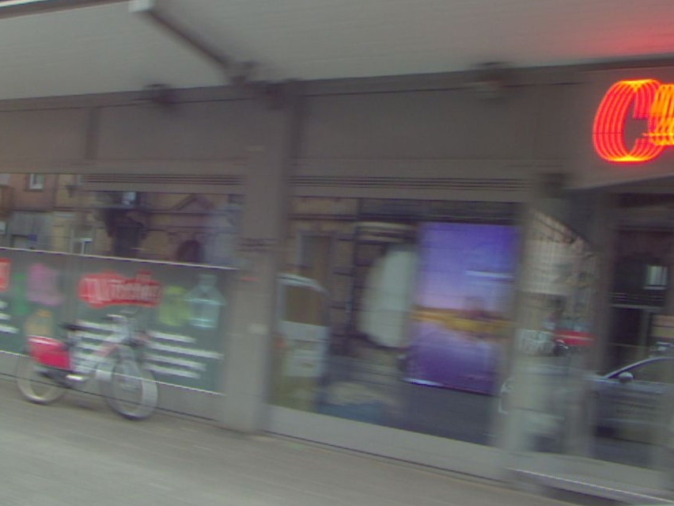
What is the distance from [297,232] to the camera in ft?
25.7

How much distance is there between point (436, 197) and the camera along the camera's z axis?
276 inches

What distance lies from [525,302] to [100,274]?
4799 mm

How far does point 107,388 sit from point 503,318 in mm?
3814

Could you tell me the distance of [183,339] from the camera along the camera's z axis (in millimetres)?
8102

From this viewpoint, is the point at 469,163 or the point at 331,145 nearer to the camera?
the point at 469,163

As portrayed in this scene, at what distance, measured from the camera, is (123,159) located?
8.81 m

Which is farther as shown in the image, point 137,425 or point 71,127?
point 71,127

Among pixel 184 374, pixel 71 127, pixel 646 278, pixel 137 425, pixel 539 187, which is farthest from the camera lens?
pixel 646 278

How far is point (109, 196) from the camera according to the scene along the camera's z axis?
925 centimetres

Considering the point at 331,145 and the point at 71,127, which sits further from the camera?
the point at 71,127

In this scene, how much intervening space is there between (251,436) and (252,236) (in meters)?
1.90

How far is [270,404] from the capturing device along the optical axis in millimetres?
7595

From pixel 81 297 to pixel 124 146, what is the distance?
1.74 metres

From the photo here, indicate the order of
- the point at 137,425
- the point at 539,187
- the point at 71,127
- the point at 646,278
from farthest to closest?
the point at 646,278 → the point at 71,127 → the point at 137,425 → the point at 539,187

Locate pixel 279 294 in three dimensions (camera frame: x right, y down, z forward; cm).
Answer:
(-57, 39, 758)

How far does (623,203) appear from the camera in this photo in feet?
23.7

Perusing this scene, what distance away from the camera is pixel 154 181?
28.0 ft

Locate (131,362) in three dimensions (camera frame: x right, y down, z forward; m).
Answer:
(-2.11, 1.07, 7.80)

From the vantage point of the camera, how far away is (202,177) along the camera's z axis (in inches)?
324

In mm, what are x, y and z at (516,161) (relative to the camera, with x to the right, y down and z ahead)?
(1480, -719, 6724)

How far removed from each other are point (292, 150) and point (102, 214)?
2811 millimetres

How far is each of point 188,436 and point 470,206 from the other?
10.8ft
